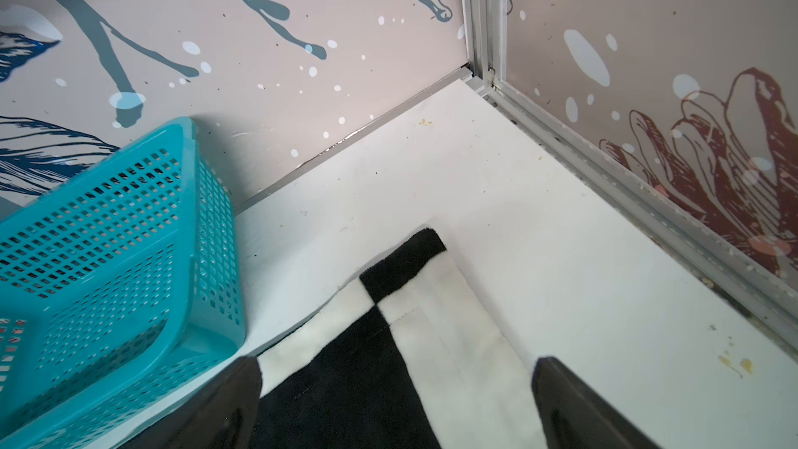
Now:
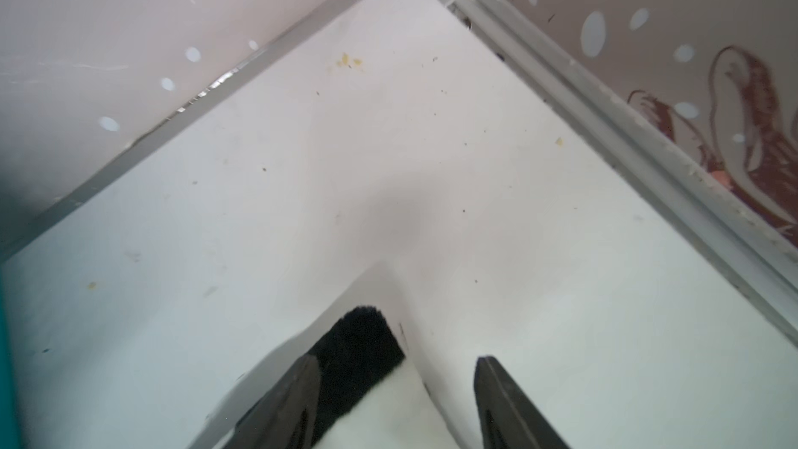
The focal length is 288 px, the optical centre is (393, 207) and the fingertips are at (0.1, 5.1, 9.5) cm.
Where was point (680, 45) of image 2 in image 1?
[612, 111]
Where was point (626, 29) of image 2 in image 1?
[586, 105]
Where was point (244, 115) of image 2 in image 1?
[367, 148]
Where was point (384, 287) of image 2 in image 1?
[440, 224]
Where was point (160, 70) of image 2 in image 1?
[324, 127]
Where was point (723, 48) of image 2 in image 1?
[630, 111]
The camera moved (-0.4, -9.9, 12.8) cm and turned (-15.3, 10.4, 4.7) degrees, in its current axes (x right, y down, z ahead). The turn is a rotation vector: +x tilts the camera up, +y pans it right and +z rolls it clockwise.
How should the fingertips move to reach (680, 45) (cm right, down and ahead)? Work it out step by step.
Same point in image 1: (612, 111)
Lens distortion: small
Corrected for the turn = (612, 111) rotated by (15.3, -10.4, -4.7) degrees = (550, 16)
Shift in x = 550 - 680 = -130 px
Pixels from centre = 550 - 393 = 157 px
Depth = (focal length × move right - pixels from centre × move ahead) / shift = (288 × (-0.4) - 157 × 12.8) / (-130) = (-115.2 - 2009.6) / (-130) = -2124.8 / (-130) = 16.3 cm
Right of the camera ≈ 16.3 cm
Down from the camera ≈ -8.6 cm
From the fingertips = (right, down, depth) - fingertips = (16.3, -8.6, 16.3) - (0.1, 5.1, 9.5) = (16.2, -13.7, 6.8) cm
Between the fingers? no
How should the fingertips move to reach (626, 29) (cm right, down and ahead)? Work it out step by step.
Same point in image 1: (586, 105)
Lens distortion: small
Corrected for the turn = (586, 105) rotated by (15.3, -10.4, -4.7) degrees = (527, 8)
Shift in x = 527 - 626 = -99 px
Pixels from centre = 527 - 393 = 134 px
Depth = (focal length × move right - pixels from centre × move ahead) / shift = (288 × (-0.4) - 134 × 12.8) / (-99) = (-115.2 - 1715.2) / (-99) = -1830.4 / (-99) = 18.5 cm
Right of the camera ≈ 15.0 cm
Down from the camera ≈ -10.6 cm
From the fingertips = (right, down, depth) - fingertips = (15.0, -10.6, 18.5) - (0.1, 5.1, 9.5) = (14.9, -15.7, 9.0) cm
Between the fingers? no
